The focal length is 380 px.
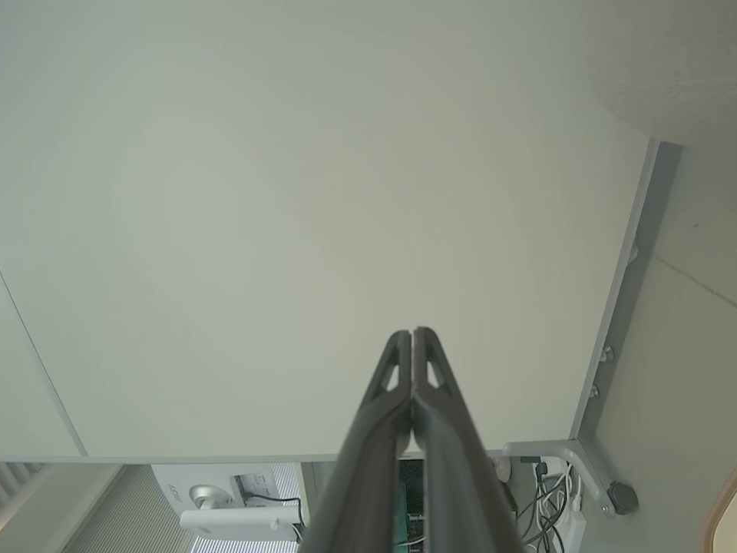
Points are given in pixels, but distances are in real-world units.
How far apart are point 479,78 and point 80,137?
62.2 cm

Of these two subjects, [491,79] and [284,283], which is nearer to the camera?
[491,79]

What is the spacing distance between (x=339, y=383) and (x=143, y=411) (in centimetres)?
41.4

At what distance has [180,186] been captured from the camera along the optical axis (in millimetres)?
646

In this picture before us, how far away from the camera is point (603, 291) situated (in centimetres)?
70.2

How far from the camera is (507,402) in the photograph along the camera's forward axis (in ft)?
2.656

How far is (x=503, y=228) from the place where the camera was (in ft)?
2.172

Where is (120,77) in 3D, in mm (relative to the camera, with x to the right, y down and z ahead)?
(-364, -293, 583)

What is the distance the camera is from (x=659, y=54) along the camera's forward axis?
232mm

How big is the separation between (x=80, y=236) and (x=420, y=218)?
0.576 metres

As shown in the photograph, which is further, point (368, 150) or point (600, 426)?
point (600, 426)

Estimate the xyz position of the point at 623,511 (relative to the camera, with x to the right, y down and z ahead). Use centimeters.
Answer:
(50.4, 46.7, 69.1)

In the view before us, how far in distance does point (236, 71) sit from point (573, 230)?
618 millimetres

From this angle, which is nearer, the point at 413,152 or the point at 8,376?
the point at 413,152

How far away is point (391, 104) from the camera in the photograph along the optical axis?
0.592 m

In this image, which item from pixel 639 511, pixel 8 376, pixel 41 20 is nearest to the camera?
pixel 41 20

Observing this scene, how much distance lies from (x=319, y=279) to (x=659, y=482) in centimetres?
72.8

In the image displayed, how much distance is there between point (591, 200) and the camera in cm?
63.6

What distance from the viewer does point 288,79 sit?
0.584 metres

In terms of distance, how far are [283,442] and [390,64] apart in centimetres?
78.1

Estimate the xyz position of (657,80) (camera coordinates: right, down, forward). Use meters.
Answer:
(0.204, -0.140, 0.244)

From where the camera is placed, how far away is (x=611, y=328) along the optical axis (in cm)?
79.6

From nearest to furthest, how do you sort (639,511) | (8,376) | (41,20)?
(41,20) → (639,511) → (8,376)
